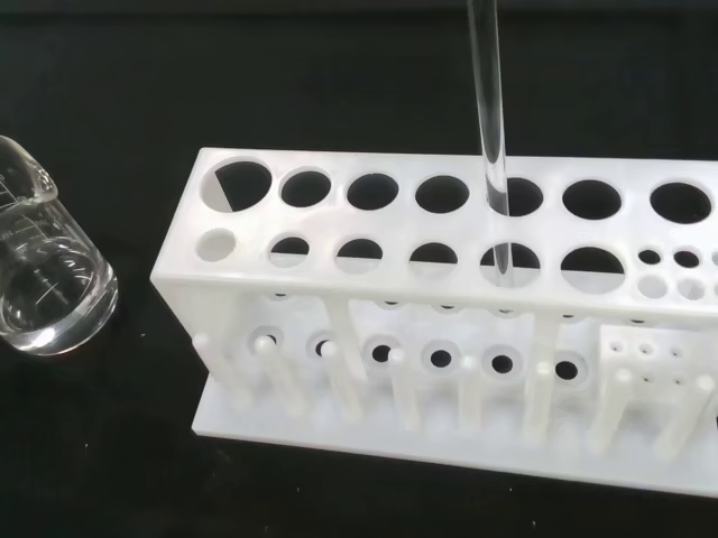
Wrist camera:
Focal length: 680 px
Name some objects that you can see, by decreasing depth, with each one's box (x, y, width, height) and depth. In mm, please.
- clear glass beaker: [0, 137, 118, 218]; 372 mm
- white plastic test tube rack: [151, 149, 567, 348]; 347 mm
- clear glass rod: [468, 0, 46, 287]; 225 mm

